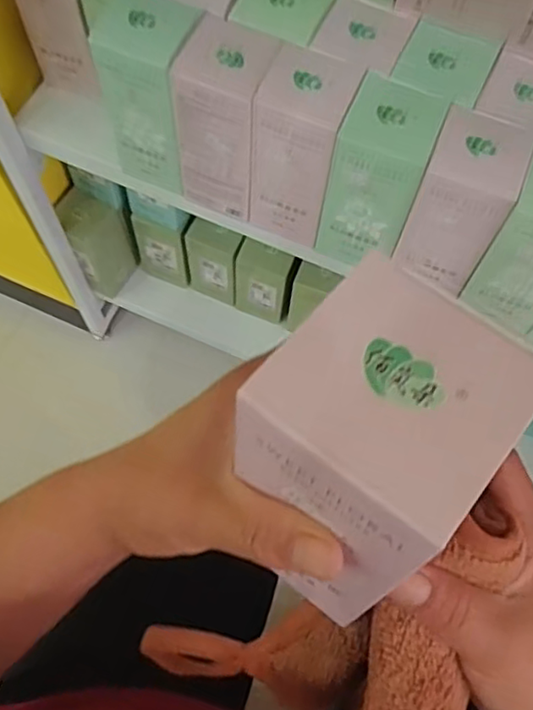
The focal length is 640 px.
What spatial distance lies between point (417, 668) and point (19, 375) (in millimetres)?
916

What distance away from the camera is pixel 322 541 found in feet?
0.612

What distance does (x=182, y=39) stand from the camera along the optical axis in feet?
1.524

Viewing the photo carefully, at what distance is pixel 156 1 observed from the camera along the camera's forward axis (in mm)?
476

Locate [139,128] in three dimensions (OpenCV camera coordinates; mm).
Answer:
(-102, -181, 524)

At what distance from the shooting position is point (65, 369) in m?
1.049

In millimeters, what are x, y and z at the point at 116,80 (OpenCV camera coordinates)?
(-112, -203, 486)

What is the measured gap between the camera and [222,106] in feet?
1.517

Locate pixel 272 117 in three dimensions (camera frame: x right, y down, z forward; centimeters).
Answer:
(0.4, -16.4, 45.2)

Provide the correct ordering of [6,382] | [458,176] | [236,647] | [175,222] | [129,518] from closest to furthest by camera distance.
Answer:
[129,518] < [236,647] < [458,176] < [175,222] < [6,382]

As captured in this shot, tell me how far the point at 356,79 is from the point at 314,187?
79mm

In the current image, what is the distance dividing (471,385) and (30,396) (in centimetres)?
98.6

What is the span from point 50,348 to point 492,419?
95.5 cm

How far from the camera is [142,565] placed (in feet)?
1.489

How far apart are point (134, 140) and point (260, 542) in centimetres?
42.7

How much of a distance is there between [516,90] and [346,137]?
0.128m

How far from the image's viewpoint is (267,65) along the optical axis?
45.8 centimetres

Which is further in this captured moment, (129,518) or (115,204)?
(115,204)

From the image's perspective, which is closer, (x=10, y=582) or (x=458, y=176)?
(x=10, y=582)

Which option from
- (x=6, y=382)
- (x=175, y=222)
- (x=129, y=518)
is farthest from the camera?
(x=6, y=382)

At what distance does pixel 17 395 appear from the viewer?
3.389ft

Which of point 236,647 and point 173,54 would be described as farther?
point 173,54

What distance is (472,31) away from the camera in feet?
1.548
